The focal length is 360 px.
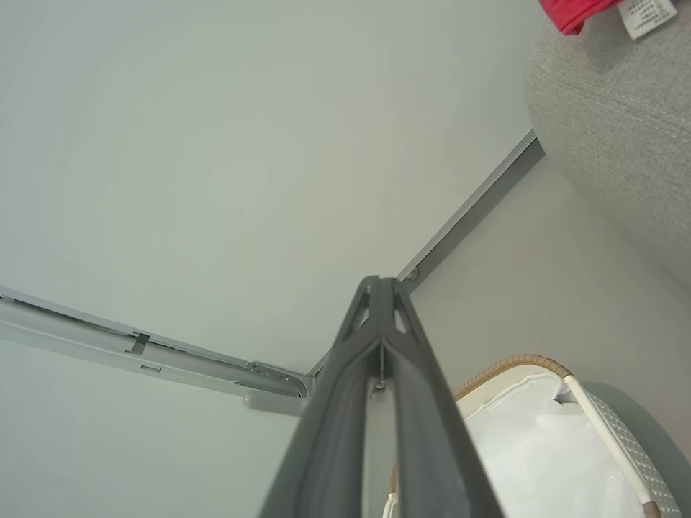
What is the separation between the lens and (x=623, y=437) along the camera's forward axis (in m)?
0.311

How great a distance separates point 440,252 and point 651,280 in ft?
1.438

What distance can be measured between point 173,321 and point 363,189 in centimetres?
52.0

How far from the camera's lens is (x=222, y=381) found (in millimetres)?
796

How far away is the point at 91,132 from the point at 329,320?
57.7 centimetres

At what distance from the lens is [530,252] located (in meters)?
0.606

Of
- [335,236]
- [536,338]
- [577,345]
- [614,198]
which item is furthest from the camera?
[335,236]

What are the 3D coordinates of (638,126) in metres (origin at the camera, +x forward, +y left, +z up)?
(0.195, -0.176, 0.079)

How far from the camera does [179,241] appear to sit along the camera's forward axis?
2.268ft

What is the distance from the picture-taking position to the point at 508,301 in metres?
0.606

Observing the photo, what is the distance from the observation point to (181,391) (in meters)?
0.732

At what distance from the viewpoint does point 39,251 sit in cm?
65.8

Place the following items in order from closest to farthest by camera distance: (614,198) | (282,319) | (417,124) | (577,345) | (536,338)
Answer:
(614,198), (577,345), (536,338), (417,124), (282,319)

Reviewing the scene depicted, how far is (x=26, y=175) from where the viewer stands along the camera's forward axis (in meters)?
0.574

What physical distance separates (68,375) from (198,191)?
39.7 centimetres

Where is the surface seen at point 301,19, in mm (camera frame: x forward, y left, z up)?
(500, 62, 341)

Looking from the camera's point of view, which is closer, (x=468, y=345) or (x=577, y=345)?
(x=577, y=345)

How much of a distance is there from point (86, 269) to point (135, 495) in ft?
1.355

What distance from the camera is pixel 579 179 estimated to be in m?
0.303

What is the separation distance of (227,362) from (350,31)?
774mm

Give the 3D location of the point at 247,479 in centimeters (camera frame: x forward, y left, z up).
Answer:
(67.9, 18.6, -42.2)

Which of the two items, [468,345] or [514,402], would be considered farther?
[468,345]

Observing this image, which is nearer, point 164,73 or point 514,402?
point 514,402
